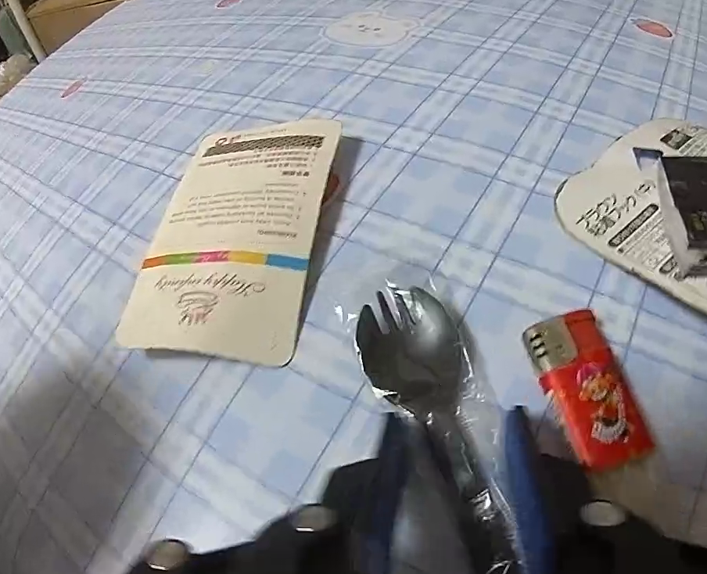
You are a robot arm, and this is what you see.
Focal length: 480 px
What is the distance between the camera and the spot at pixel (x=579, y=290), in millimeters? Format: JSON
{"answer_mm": 142}

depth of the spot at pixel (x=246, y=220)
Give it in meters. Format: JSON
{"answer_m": 0.171}

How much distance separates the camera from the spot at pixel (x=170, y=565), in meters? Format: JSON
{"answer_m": 0.065}

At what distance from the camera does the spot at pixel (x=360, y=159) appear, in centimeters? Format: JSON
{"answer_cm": 19.9}

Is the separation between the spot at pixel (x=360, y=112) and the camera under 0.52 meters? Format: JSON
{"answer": true}

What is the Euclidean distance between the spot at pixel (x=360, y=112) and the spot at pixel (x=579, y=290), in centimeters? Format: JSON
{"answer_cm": 13.4}

